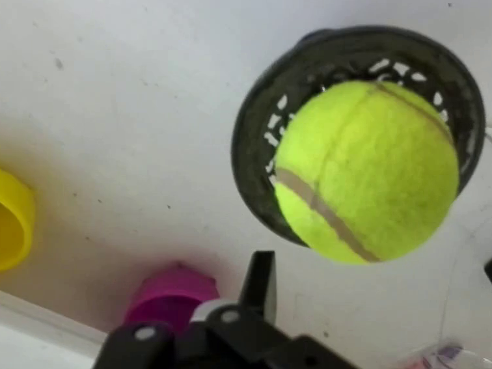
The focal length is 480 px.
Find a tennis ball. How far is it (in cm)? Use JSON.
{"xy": [367, 161], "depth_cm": 13.7}
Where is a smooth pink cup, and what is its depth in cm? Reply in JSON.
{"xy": [187, 293], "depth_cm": 28.3}
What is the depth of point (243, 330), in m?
0.11
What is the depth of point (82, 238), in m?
0.29
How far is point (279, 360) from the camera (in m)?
0.09
